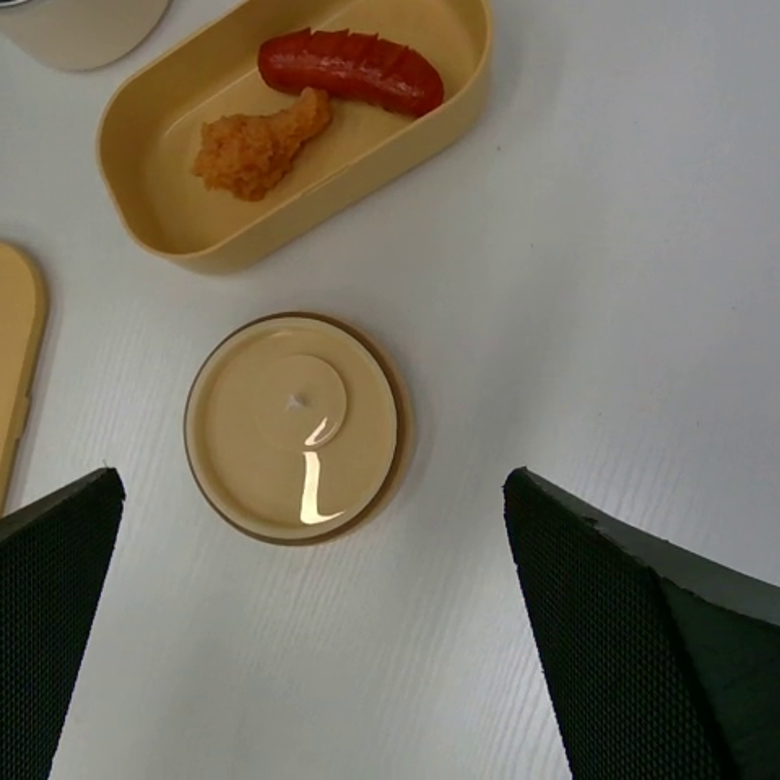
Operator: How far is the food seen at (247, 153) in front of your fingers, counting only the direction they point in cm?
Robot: 19cm
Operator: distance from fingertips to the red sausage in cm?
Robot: 22cm
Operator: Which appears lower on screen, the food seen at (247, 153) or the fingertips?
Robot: The fingertips
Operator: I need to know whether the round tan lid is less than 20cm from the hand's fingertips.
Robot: Yes
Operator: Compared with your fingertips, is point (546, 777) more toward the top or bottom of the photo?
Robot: Bottom
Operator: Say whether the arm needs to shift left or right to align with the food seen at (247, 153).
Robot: Left
